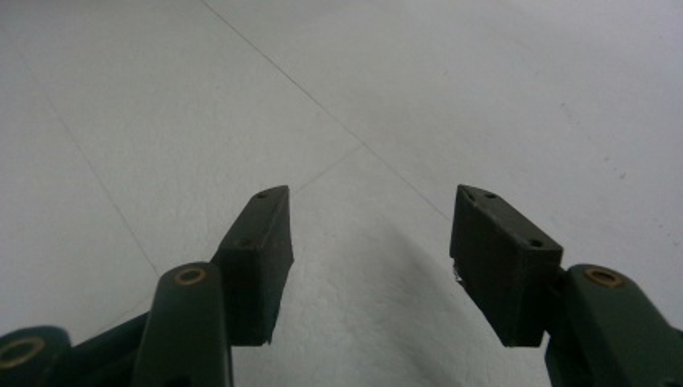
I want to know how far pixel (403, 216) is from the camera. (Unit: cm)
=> about 13.4 centimeters
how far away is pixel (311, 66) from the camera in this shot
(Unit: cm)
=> about 17.4 centimeters
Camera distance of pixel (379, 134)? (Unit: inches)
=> about 6.1 inches
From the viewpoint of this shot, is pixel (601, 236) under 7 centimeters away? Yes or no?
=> no
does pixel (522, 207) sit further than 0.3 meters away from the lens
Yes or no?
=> no
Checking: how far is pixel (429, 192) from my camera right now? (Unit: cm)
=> about 14.0 centimeters
